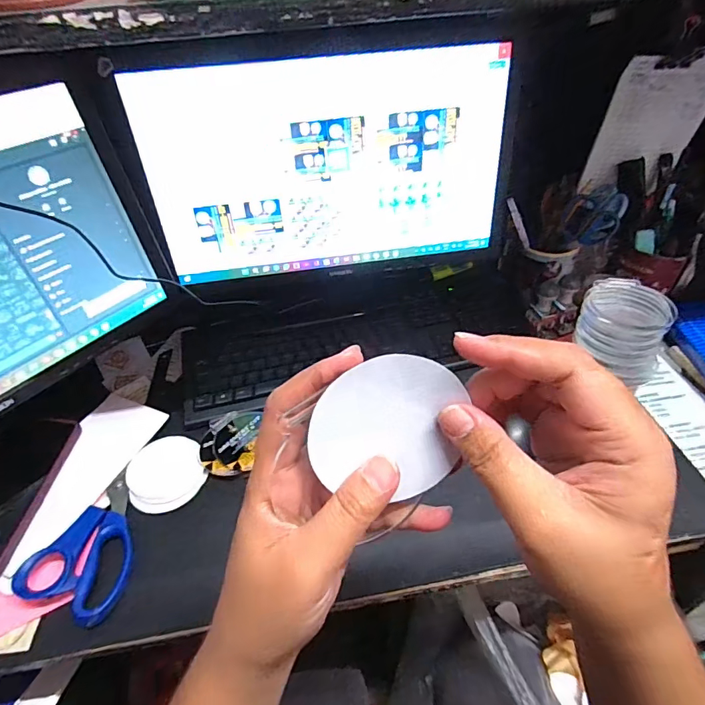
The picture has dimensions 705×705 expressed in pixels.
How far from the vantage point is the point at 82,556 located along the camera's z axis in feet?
1.323

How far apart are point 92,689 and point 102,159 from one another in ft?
2.144

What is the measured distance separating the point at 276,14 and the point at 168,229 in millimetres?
347

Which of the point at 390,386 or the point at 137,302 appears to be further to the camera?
the point at 137,302

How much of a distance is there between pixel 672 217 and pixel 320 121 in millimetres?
481

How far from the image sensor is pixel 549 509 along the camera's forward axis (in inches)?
6.62

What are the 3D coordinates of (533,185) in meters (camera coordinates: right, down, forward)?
(0.257, -0.237, 0.636)

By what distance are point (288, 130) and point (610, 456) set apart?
47.2 cm

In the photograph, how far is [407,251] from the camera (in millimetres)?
600

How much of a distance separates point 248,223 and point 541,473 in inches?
18.48

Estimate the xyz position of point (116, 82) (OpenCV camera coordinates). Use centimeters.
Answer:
(-23.8, -27.1, 45.2)

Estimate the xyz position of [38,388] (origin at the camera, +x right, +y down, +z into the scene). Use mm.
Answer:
(-325, 37, 464)

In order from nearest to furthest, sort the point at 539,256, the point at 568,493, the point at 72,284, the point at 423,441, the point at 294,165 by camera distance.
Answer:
the point at 568,493
the point at 423,441
the point at 72,284
the point at 294,165
the point at 539,256

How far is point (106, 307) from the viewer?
19.56 inches

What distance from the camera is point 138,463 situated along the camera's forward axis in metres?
0.480

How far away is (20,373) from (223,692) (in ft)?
1.284

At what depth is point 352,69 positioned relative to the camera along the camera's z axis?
48.0cm

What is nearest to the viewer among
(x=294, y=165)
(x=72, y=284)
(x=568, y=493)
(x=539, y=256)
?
(x=568, y=493)

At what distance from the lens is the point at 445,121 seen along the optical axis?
1.714 ft

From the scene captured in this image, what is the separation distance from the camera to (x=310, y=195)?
1.781 feet

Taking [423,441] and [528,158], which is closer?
[423,441]

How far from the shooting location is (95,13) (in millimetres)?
231
